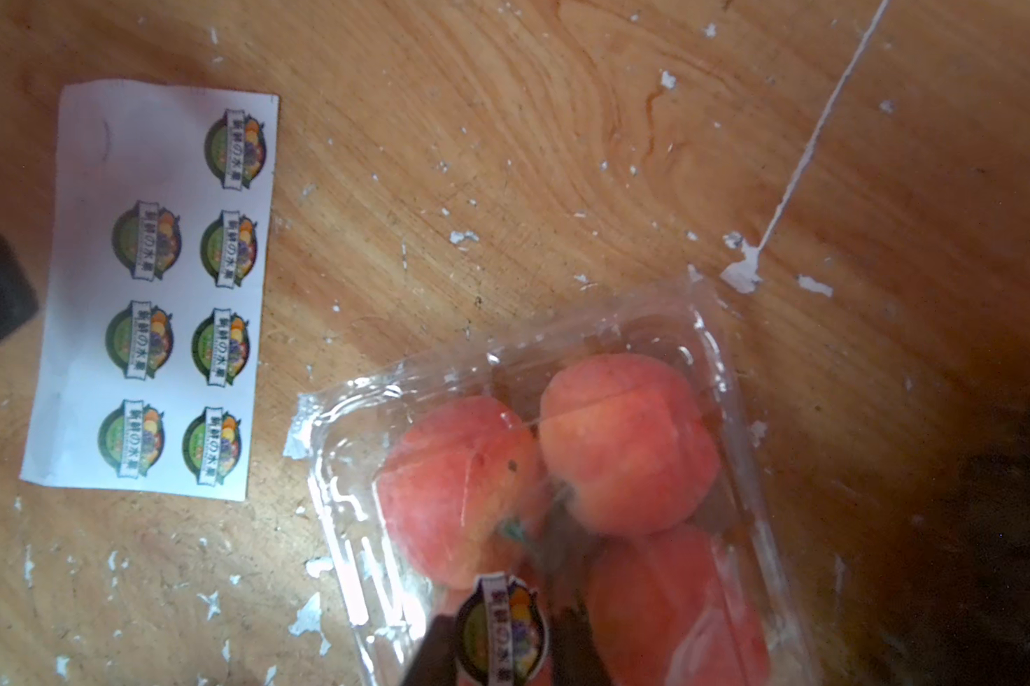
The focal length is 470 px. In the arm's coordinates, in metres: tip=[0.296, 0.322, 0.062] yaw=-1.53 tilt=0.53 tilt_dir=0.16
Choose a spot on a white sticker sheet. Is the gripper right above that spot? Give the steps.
White sticker sheet: at (164, 163)
Going straight down, the gripper lands at: (510, 633)
Error right in the image ≈ -0.115 m
Error up in the image ≈ 0.116 m
Image right, in the arm's axes = (cos(yaw), sin(yaw)) = (cos(-1.53), sin(-1.53)) = (0.041, -0.999)
Image up, in the arm's axes = (-sin(yaw), cos(yaw)) = (0.999, 0.041)
Move = error right × image right + error up × image up = -0.115 × (0.041, -0.999) + 0.116 × (0.999, 0.041) = (0.111, 0.120) m
Goal = tip + move = (0.296, 0.322) + (0.111, 0.120) = (0.407, 0.442) m
Distance to move = √(0.111² + 0.120²) = 0.163 m
Lined up (within 0.02 m)? 0.163 ≥ 0.02, so no
